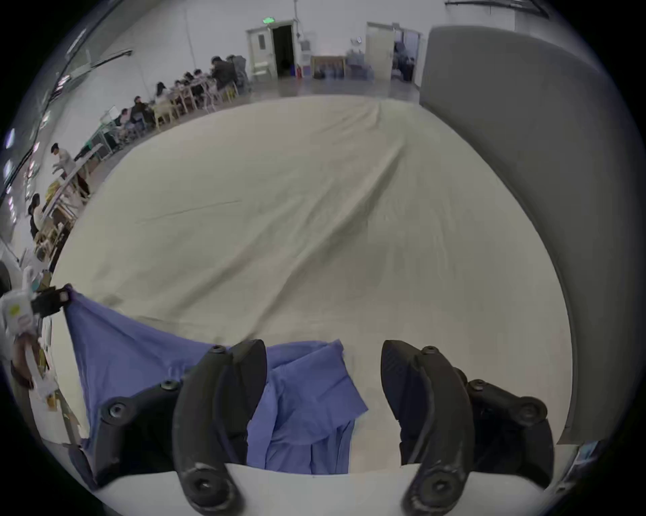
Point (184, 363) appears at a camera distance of 170 mm.
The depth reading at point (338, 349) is 183 mm.
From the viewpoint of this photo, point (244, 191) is 332 mm away.
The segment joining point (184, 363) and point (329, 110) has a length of 828 mm.
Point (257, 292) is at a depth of 229 mm.
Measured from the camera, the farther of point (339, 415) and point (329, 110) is point (329, 110).
